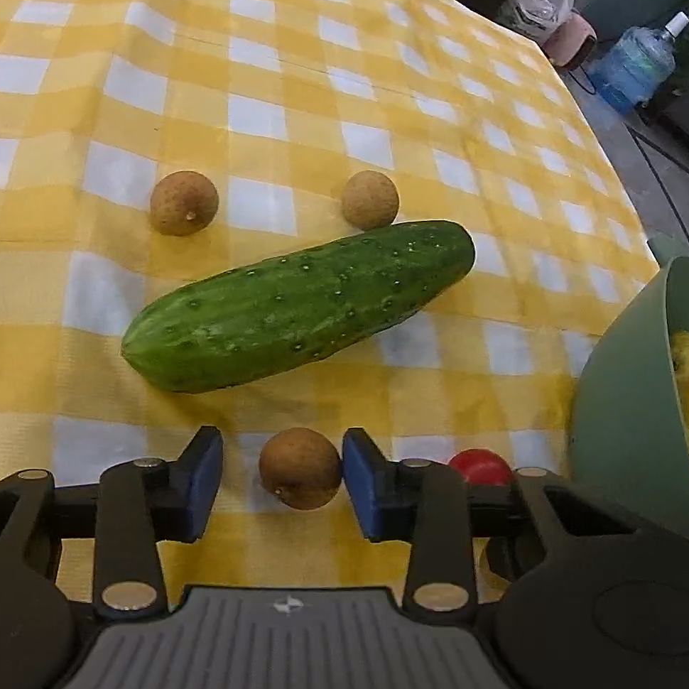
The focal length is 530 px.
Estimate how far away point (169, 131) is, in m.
0.22
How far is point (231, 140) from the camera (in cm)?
23.1
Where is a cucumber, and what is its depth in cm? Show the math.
Location: (278, 314)
Opposite edges: (284, 255), (316, 361)
Apparent size = √((316 - 284)² + (361 - 255)²) = 111 px
Actual size ≈ 3.5 cm
Depth = focal length · actual size / apparent size = 530 · 3.5 / 111 = 16.7 cm
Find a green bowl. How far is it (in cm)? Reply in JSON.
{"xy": [630, 455], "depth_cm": 17.6}
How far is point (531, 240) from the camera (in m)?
0.30
